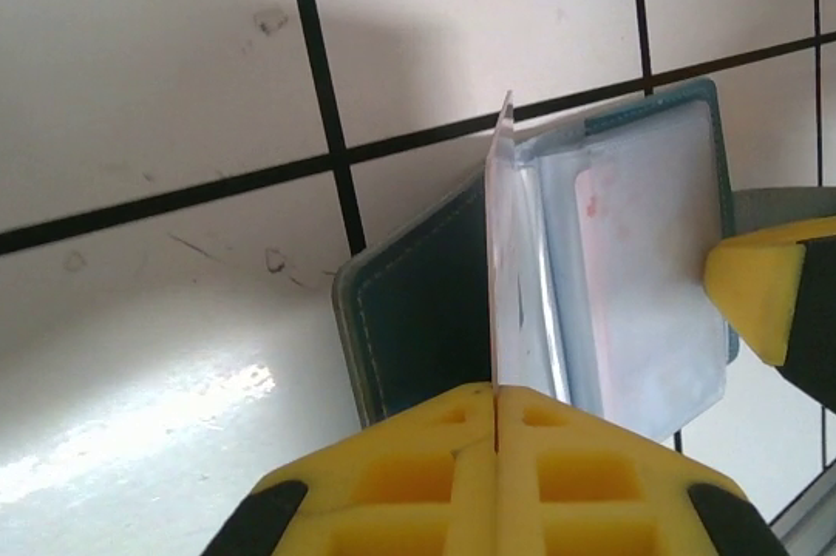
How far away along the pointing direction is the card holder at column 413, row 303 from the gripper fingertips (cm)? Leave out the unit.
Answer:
2.8
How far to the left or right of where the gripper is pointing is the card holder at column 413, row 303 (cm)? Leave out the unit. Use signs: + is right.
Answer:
-1.5
